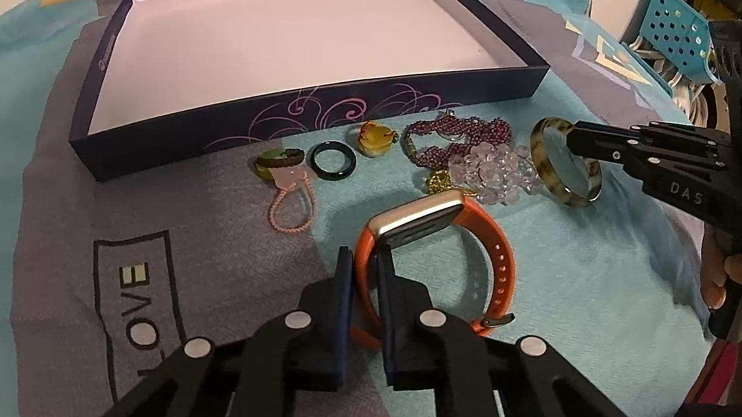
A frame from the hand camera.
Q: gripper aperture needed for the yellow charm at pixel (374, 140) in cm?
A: 1.9
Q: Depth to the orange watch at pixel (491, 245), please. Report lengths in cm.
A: 13.4
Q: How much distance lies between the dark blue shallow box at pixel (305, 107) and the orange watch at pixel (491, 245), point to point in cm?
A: 10.6
